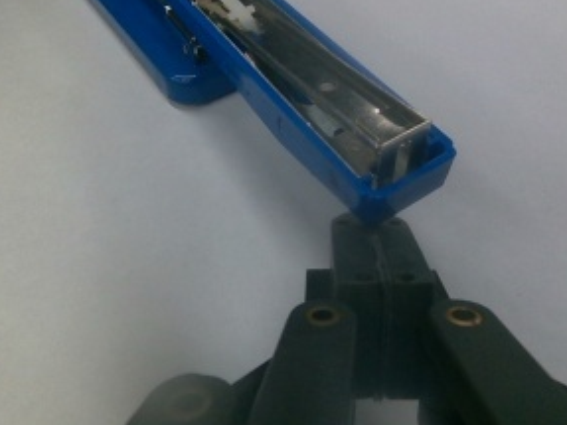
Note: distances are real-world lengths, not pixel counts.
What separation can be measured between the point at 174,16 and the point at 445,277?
120 mm

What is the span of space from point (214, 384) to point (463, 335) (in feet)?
0.127

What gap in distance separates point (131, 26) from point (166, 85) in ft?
0.105

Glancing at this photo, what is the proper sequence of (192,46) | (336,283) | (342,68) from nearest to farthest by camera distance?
(336,283)
(342,68)
(192,46)

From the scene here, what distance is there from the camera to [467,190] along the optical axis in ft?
0.420

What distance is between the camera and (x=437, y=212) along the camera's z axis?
0.409 feet

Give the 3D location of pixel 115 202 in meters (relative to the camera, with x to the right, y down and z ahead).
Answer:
(-0.049, -0.003, 0.132)

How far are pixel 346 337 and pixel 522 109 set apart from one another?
123mm

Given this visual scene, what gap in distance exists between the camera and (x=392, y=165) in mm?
90

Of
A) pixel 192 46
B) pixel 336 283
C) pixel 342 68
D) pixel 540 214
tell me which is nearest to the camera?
pixel 336 283

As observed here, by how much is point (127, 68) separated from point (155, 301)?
9.3 cm

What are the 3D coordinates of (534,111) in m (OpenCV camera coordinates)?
(0.089, -0.036, 0.144)

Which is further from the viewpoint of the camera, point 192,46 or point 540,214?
point 192,46

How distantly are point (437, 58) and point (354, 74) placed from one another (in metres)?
0.082

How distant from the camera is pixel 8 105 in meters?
0.156

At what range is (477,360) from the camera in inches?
2.35

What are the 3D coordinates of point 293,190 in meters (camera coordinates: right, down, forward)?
(0.003, -0.007, 0.131)

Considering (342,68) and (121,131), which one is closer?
(342,68)

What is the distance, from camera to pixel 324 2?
182 mm

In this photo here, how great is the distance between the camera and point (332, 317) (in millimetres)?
71

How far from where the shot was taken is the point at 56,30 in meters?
0.178

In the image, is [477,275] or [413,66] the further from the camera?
[413,66]

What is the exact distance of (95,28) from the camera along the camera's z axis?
17.7 cm
